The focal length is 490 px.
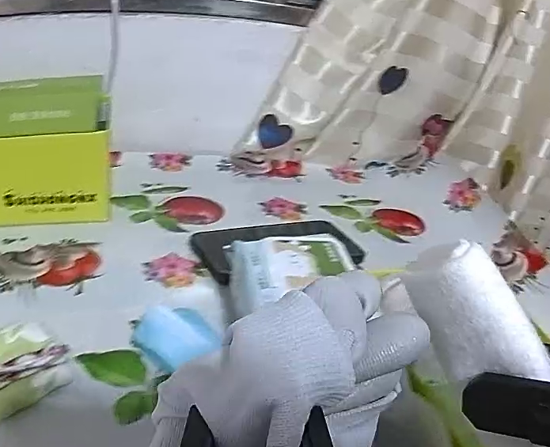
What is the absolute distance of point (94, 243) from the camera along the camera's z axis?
436 millimetres

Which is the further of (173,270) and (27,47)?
(27,47)

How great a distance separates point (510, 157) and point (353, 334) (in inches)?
26.95

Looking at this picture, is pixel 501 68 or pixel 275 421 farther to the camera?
pixel 501 68

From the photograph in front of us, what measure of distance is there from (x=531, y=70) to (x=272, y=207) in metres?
0.465

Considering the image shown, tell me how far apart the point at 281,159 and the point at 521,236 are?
33.4 cm

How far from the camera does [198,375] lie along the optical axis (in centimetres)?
11.3

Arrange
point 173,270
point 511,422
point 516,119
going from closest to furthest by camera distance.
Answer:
1. point 511,422
2. point 173,270
3. point 516,119

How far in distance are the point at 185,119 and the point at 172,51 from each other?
0.311ft

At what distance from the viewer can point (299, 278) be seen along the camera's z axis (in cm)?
31.6

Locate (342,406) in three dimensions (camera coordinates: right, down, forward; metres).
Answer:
(0.019, 0.050, 0.127)

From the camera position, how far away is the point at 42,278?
0.374 meters

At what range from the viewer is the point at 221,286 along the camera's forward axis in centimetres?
40.6

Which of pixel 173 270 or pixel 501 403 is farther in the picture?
pixel 173 270

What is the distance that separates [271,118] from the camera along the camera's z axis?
0.631 meters

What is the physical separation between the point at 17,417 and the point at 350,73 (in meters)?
0.532

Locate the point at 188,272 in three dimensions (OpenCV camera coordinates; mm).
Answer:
(-75, 42, 418)

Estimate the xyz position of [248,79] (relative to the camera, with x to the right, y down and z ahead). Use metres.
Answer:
(-0.033, -0.190, 0.621)

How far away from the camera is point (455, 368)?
13.8 centimetres

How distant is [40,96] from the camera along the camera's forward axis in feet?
1.326

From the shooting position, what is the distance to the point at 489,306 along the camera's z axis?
132mm

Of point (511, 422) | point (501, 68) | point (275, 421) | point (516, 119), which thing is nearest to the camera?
point (275, 421)

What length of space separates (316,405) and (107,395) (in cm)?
21.7
